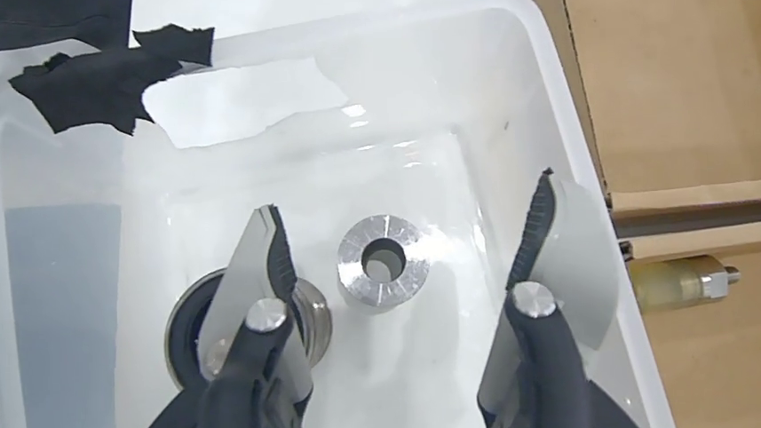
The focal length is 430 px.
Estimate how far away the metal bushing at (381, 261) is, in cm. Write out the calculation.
Actual size: about 3.9 cm
Endpoints: (371, 217), (393, 308)
Apparent size = sqrt((393 - 371)^2 + (308 - 217)^2) = 94 px
Depth = focal length * actual size / apparent size = 430 * 3.9 / 94 = 17.8 cm
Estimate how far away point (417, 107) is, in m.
0.220
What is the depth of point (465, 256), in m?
0.229
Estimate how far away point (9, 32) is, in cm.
40.6
